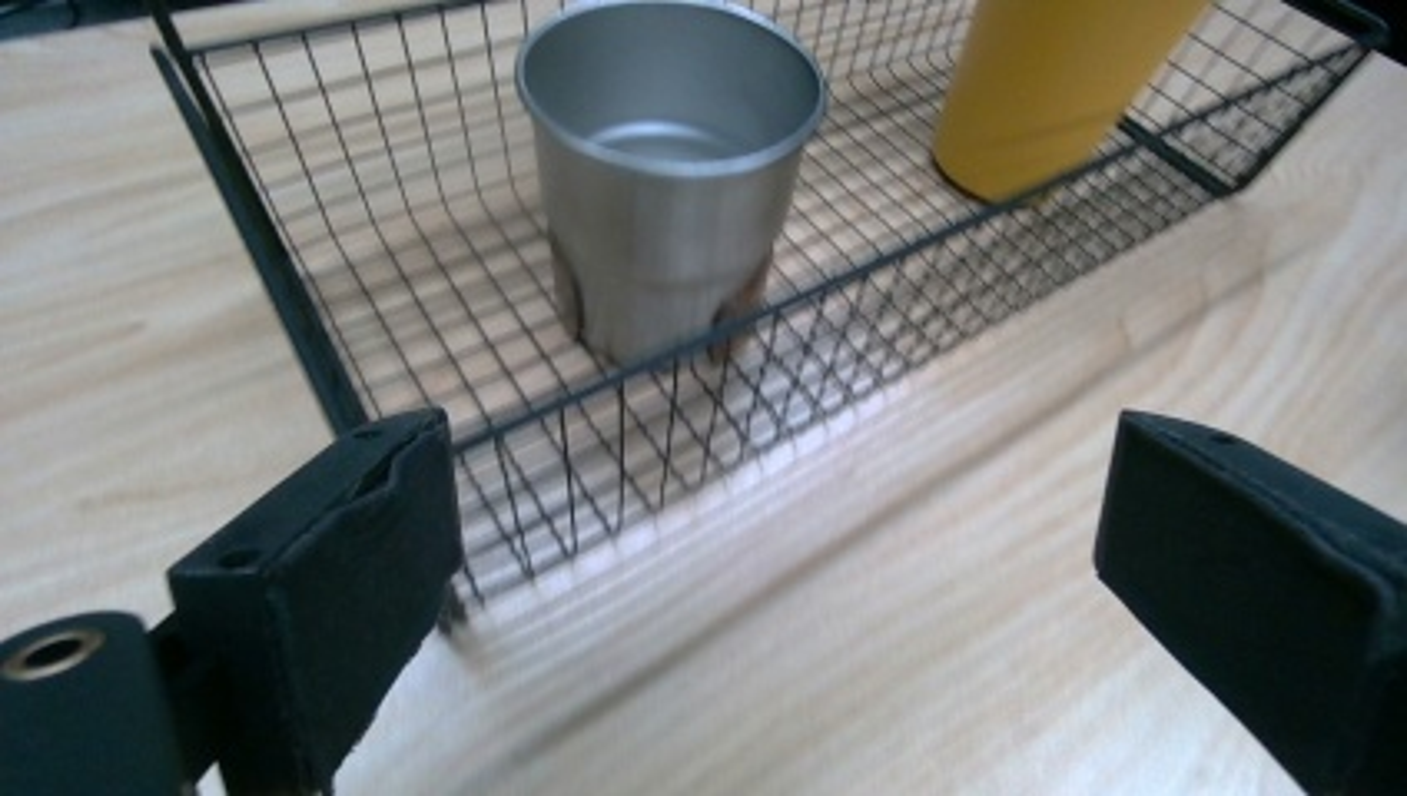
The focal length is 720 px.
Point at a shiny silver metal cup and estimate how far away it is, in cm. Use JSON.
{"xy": [671, 91], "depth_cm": 22.2}
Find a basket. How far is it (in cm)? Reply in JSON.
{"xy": [353, 114], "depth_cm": 29.1}
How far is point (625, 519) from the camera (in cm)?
20.3
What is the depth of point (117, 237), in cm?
24.1
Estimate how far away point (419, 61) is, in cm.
31.4
